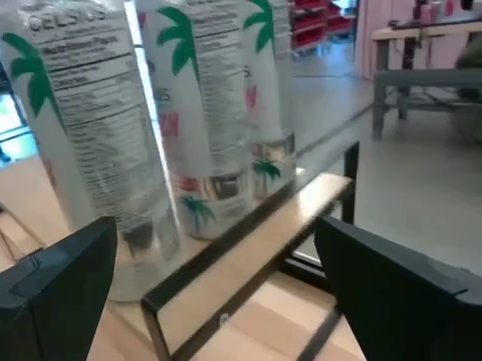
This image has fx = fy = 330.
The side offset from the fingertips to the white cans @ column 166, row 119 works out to 1.0 in to the left.
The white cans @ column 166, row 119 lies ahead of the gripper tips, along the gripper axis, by 3.6 in.
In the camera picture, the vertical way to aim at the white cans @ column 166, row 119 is up.
